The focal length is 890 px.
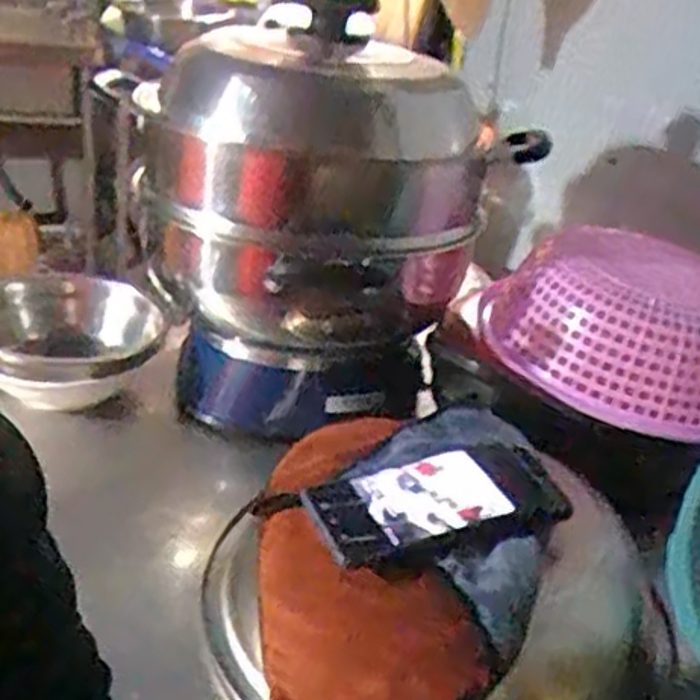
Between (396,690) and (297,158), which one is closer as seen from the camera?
(396,690)

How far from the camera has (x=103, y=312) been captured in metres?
0.993

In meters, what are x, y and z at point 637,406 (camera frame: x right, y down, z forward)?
(0.259, 0.051, 0.794)

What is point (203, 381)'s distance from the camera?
92.2 centimetres

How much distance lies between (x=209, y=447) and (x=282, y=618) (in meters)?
0.343

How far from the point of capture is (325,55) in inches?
34.29

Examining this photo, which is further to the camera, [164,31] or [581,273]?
[164,31]

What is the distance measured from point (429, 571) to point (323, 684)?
102 millimetres

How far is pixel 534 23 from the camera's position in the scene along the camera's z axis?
1630 mm

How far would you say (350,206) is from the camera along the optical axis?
808 mm

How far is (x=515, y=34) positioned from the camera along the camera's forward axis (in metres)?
1.714

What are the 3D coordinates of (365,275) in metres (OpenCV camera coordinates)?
(0.014, -0.067, 0.790)

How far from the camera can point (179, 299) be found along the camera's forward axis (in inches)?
35.26

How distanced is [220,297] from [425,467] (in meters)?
0.290

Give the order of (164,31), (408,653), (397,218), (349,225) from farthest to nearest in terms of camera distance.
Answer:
1. (164,31)
2. (397,218)
3. (349,225)
4. (408,653)

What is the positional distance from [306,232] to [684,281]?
1.199 feet

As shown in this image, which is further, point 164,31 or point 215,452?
point 164,31

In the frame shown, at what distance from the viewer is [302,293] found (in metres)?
0.802

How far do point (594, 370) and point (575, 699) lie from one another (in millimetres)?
310

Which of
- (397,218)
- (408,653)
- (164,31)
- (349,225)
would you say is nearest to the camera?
(408,653)

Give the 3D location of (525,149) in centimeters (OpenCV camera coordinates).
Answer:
(18.3, -21.0, 91.8)

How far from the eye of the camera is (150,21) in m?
2.521

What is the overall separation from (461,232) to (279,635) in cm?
41.2
